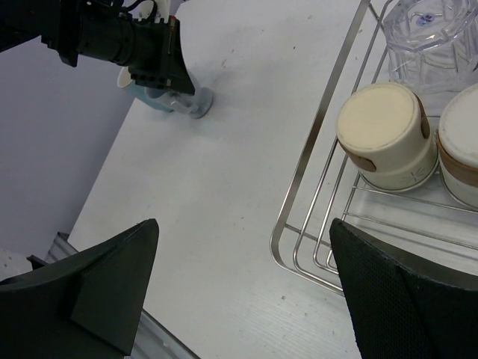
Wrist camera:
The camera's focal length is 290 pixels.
Hit the mug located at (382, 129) from its left side, as seen in the image: would it move toward the picture's middle? No.
Right or left: which direction should I push the mug to widen its gap from the photo's centre line? Right.
